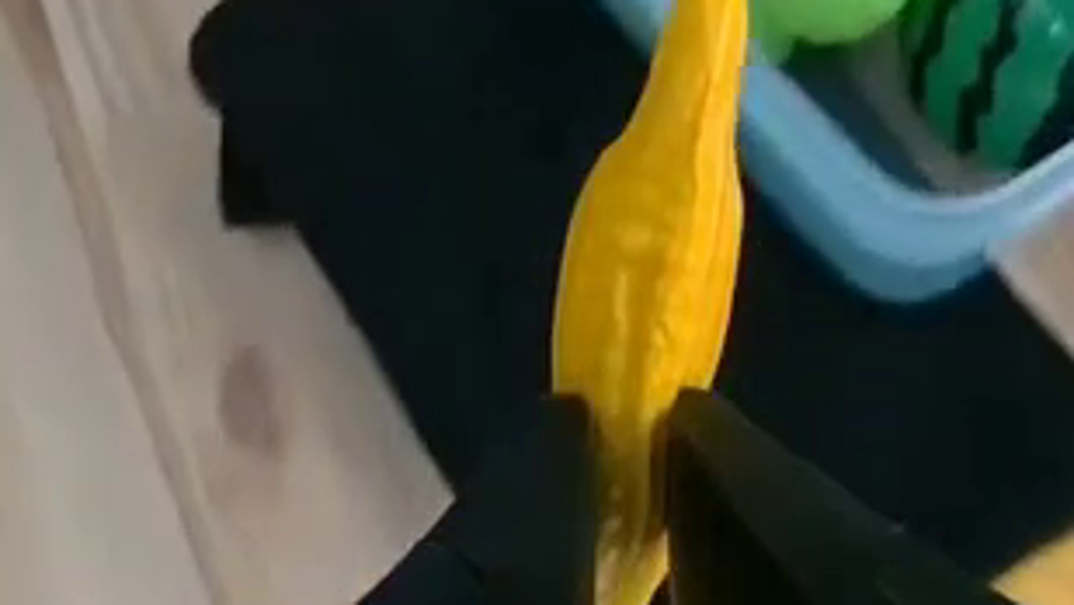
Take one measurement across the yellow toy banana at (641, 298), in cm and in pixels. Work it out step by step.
Physical size ~ 1.6 cm
Edges: (562, 286), (727, 311)
Apparent size = sqrt((727 - 562)**2 + (311 - 286)**2) = 167 px
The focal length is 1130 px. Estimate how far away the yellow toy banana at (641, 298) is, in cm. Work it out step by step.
Depth = focal length * physical size / apparent size = 1130 * 1.6 / 167 = 10.8 cm
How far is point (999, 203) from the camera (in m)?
0.191
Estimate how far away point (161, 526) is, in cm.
30.9
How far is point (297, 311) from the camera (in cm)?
32.1
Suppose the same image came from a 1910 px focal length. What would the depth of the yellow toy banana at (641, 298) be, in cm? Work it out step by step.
Depth = focal length * physical size / apparent size = 1910 * 1.6 / 167 = 18.3 cm
